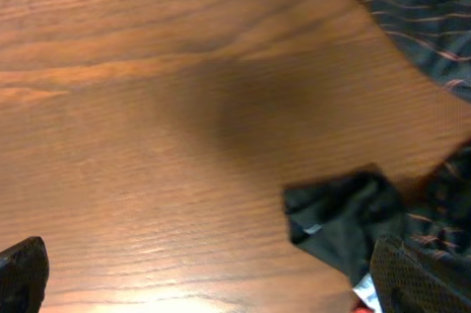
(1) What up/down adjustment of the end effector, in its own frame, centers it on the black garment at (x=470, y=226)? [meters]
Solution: It's 0.068 m down.
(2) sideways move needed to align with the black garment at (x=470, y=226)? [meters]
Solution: From here, 0.173 m to the right.
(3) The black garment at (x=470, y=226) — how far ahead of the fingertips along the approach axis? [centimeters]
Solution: 10.2 cm more.
